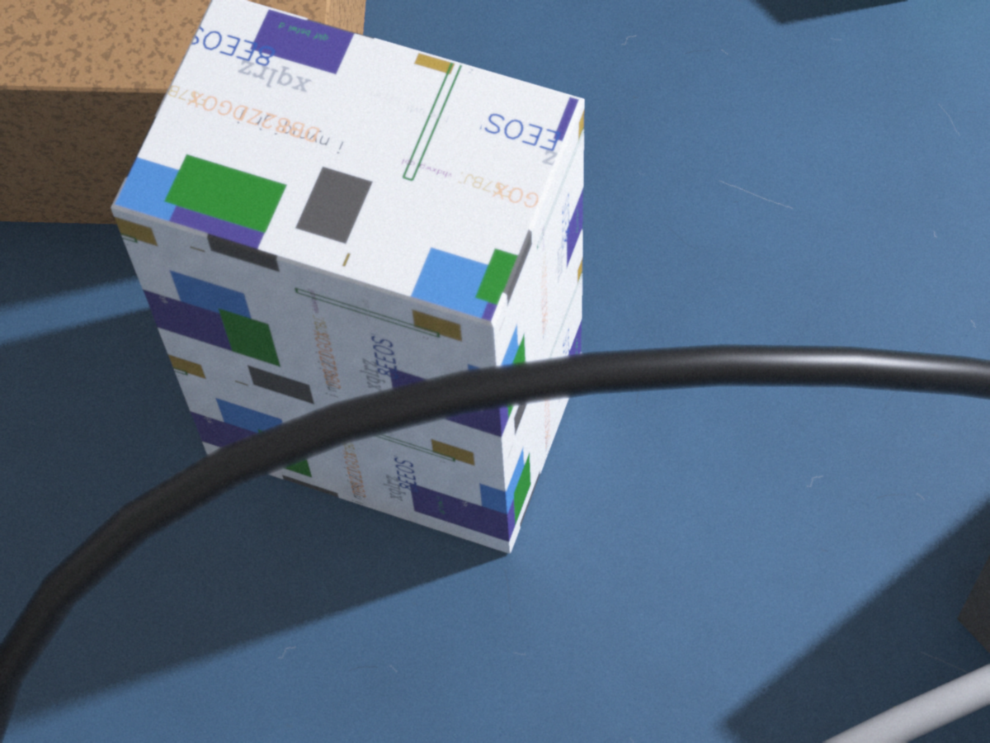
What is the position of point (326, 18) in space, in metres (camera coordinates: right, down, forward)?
(-0.046, -0.097, 0.613)

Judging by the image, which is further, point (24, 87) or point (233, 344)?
point (24, 87)

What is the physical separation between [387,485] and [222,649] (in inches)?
2.58

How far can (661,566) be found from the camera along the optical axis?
0.627 meters

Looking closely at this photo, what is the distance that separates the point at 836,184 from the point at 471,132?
0.196 metres

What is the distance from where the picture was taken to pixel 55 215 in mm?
673

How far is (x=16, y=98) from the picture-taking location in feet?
2.007

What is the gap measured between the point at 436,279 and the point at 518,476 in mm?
114

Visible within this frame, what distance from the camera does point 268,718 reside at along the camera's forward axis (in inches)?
24.11

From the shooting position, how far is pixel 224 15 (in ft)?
1.736

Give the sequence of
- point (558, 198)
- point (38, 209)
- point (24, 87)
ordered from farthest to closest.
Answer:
point (38, 209), point (24, 87), point (558, 198)

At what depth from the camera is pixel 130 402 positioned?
0.653 m

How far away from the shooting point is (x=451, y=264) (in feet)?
1.640

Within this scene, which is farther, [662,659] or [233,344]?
[662,659]

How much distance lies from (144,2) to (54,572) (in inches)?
12.51

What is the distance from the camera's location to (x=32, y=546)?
63.5cm

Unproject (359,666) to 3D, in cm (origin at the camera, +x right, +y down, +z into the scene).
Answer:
(-3.8, 8.2, 61.8)

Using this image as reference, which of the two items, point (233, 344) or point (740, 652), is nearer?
point (233, 344)

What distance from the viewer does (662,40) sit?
0.699 m

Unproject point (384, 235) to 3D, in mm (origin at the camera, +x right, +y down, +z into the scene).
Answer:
(-25, -31, 503)

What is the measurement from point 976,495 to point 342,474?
0.180 meters

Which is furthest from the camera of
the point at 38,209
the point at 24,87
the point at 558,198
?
the point at 38,209

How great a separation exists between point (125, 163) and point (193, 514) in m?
0.103
